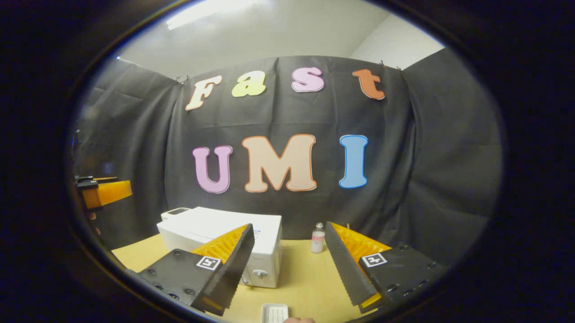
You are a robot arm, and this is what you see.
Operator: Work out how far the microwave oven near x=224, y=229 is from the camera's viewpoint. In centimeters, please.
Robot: 39.6 cm or so.
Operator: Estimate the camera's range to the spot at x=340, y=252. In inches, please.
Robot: Close to 3.6 in.
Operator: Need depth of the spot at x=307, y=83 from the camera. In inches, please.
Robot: Maybe 27.6 in.
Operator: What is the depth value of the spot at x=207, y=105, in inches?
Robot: Estimated at 29.5 in.
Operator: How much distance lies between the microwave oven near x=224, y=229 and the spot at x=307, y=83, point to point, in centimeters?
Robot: I'd say 89.2 cm.
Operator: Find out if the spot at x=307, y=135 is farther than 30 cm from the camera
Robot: Yes
